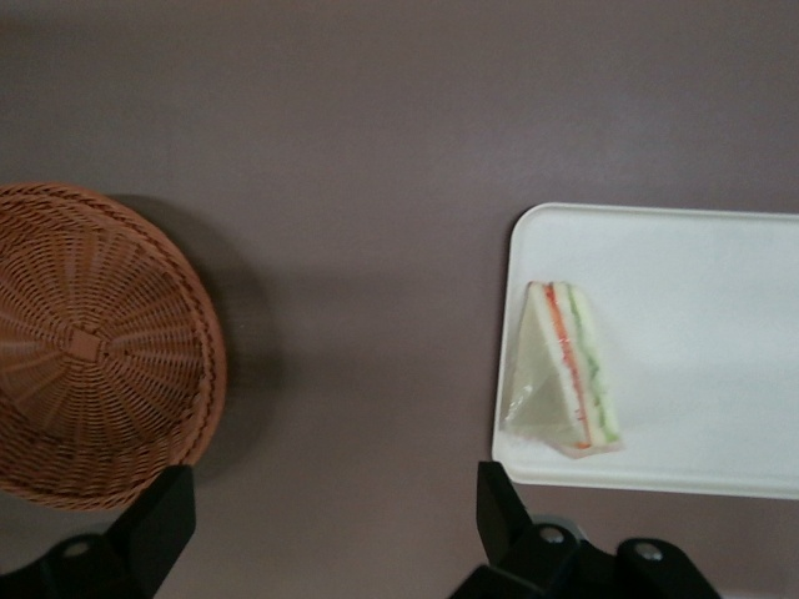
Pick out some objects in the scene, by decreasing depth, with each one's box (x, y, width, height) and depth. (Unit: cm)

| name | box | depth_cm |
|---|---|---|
| brown wicker basket | [0, 183, 226, 326] | 46.0 |
| wrapped sandwich | [504, 282, 116, 176] | 44.3 |
| white tray | [493, 203, 306, 296] | 44.0 |

